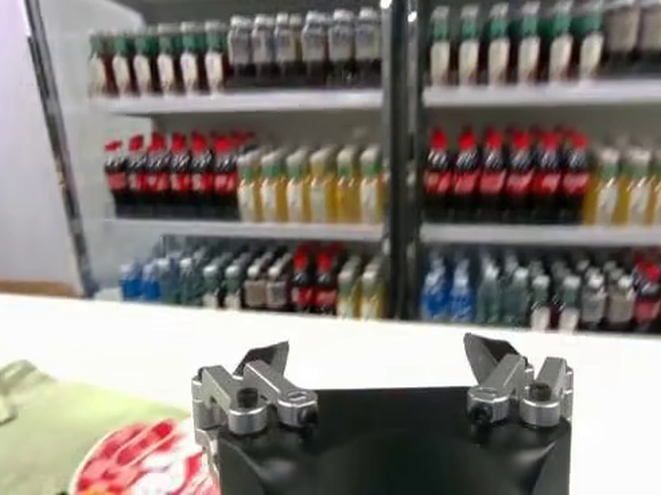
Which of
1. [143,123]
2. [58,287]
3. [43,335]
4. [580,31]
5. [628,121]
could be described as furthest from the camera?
[58,287]

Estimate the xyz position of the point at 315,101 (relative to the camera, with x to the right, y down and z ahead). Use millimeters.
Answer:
(-37, -389, 1203)

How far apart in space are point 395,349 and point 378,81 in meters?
0.900

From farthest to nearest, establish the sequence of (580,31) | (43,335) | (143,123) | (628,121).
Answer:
(143,123), (628,121), (580,31), (43,335)

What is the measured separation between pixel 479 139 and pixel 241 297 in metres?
0.900

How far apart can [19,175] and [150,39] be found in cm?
138.6

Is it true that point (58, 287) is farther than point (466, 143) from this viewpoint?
Yes

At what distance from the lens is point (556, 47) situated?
106.4cm

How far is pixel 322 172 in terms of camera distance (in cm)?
127.7

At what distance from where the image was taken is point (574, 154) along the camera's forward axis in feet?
3.617

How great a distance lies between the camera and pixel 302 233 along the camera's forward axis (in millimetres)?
1290

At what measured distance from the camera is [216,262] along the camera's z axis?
1481 mm

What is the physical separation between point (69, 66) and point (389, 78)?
112.9cm

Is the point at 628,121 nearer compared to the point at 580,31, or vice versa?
the point at 580,31

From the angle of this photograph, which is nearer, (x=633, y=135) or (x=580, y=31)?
(x=580, y=31)

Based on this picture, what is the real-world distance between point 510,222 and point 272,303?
2.426ft

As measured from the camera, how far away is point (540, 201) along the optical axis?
3.764ft

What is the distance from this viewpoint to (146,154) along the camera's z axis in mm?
1388

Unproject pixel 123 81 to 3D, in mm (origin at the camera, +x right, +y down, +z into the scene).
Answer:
(-603, -486, 1361)

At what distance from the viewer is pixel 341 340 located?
20.21 inches

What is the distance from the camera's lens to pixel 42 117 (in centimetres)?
213.3

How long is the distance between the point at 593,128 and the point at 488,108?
0.340m

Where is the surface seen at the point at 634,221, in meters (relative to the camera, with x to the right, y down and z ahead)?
(0.790, -0.068, 1.091)
